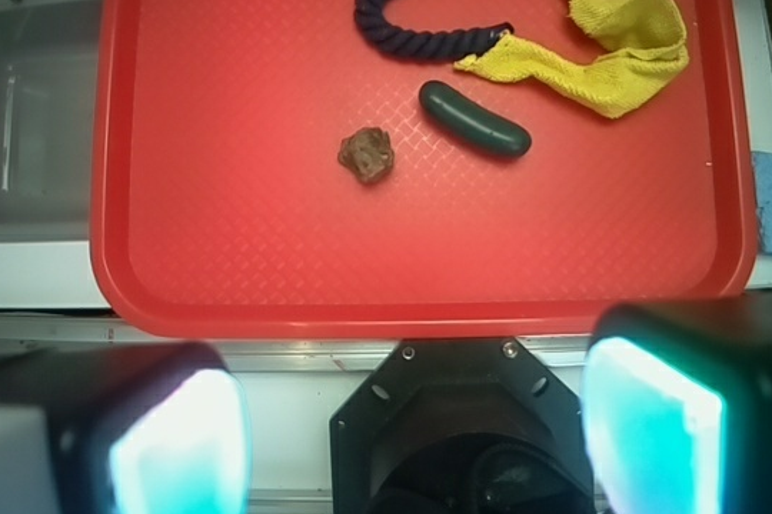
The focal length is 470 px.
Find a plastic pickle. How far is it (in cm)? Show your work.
Position in the image: (473, 120)
Edges: (418, 92), (526, 152)
Span in pixels = sqrt((526 - 418)^2 + (152 - 92)^2) = 124 px
Real span ≈ 7.1 cm
Distance from the camera = focal length * real span / span in pixels = 470 * 7.1 / 124 = 26.9 cm
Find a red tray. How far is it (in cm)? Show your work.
Position in the image: (200, 273)
Edges: (96, 104), (742, 104)
Span in pixels = 742 - 96 = 646 px
Real span ≈ 40.7 cm
Distance from the camera = focal length * real span / span in pixels = 470 * 40.7 / 646 = 29.6 cm
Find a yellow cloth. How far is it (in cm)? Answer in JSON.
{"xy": [614, 86], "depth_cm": 26.7}
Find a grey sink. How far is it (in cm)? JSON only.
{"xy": [27, 114], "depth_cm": 31.2}
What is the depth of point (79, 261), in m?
0.297
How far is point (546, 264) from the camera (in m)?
0.289
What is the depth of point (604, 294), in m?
0.288
